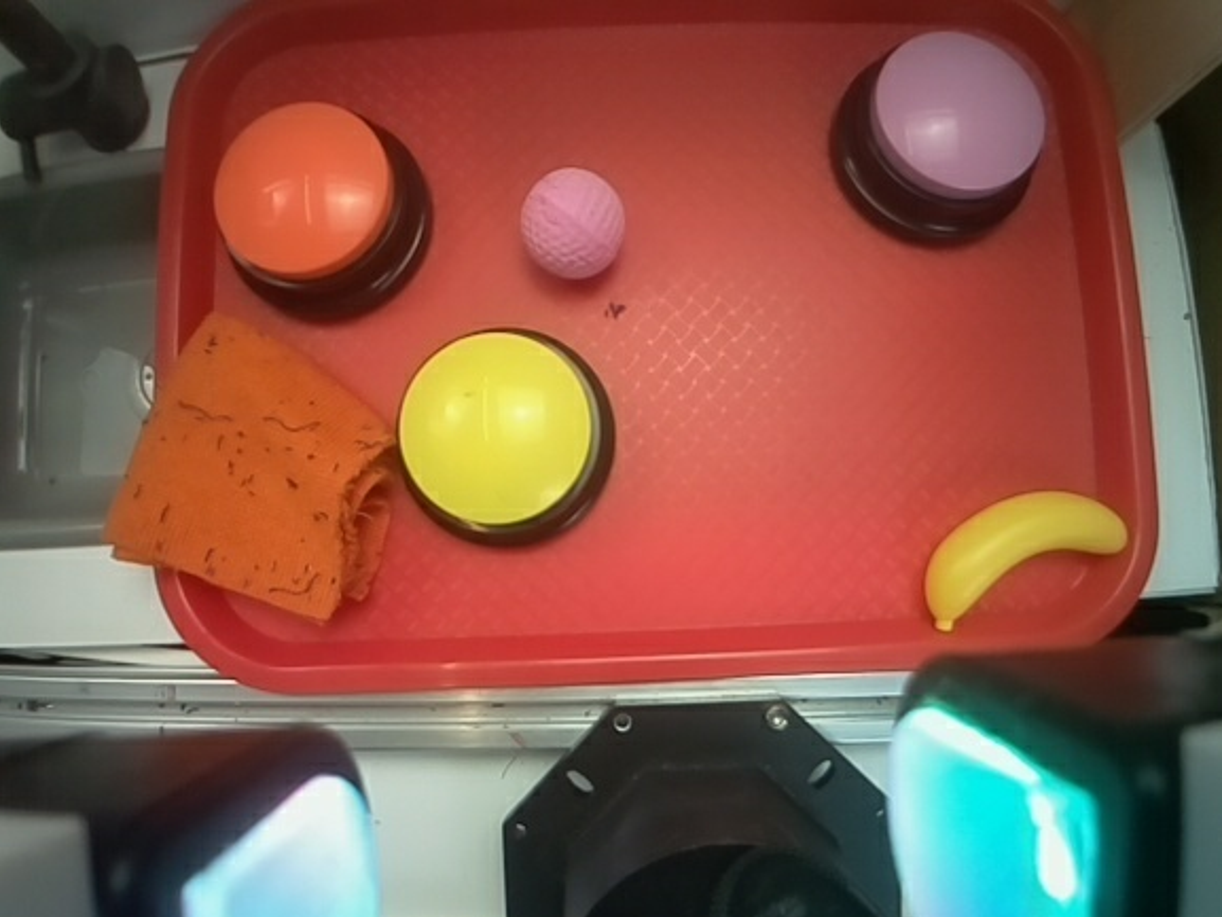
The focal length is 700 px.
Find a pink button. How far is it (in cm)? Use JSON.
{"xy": [954, 123], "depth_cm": 26.0}
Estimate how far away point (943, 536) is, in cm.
28.5
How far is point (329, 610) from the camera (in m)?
0.25
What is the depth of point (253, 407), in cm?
25.4
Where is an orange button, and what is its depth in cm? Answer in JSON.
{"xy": [318, 193], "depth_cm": 25.5}
